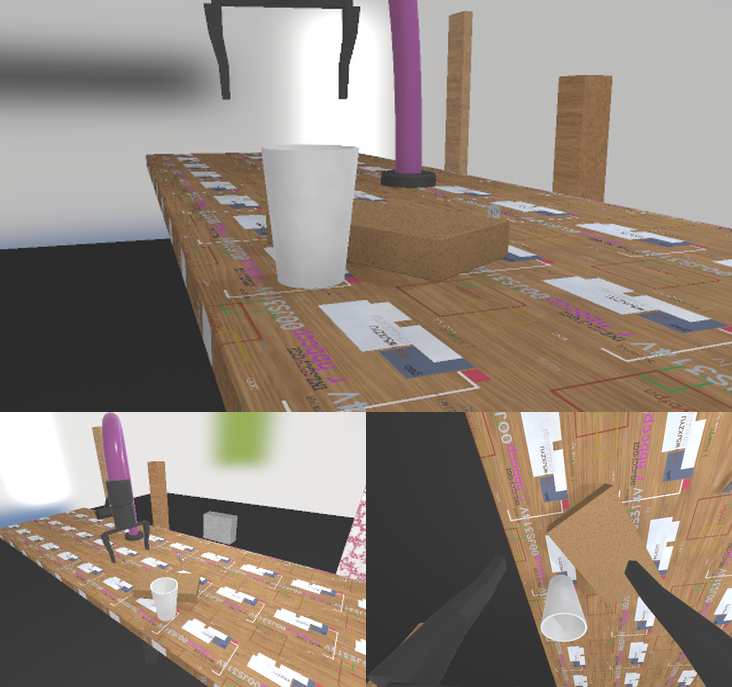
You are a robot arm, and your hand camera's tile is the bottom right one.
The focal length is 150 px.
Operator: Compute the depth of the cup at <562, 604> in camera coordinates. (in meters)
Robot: Estimated at 0.215 meters.
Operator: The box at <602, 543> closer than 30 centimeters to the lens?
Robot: Yes
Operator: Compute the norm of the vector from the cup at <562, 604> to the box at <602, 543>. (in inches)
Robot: Roughly 4.2 inches.
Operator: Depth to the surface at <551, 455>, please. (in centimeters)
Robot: Roughly 19.5 centimeters.
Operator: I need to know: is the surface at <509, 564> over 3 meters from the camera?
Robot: No
